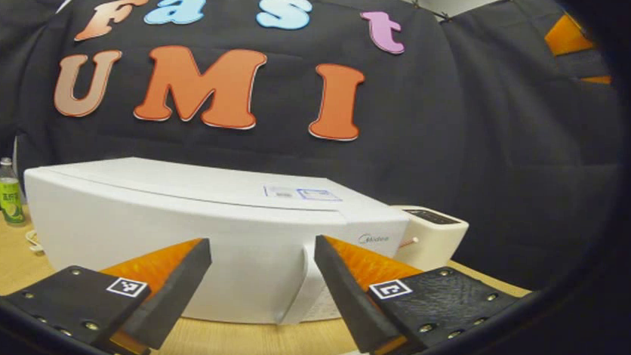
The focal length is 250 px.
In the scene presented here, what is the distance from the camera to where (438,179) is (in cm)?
58.1

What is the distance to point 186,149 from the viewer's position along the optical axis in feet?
1.933

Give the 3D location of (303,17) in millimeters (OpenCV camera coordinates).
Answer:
(-3, -508, 549)

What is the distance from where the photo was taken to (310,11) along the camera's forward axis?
54.6cm

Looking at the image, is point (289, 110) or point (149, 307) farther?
point (289, 110)

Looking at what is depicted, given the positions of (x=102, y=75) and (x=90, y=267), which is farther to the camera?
(x=102, y=75)

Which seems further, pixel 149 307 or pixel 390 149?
pixel 390 149

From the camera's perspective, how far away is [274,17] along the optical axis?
548 millimetres

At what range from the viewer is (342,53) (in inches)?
22.06

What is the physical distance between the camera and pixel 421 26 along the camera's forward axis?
0.552 metres

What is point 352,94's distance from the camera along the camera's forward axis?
0.567m

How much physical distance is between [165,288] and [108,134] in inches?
30.58

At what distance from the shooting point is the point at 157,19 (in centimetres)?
49.8

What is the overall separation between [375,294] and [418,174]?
55.6 cm

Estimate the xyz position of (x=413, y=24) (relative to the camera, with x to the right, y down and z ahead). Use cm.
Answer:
(33.9, -49.2, 55.4)

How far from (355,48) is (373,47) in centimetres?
5.5

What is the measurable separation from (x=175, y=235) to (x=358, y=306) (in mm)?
155

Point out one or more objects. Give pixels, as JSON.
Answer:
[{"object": "closed white microwave oven", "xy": [217, 233]}]
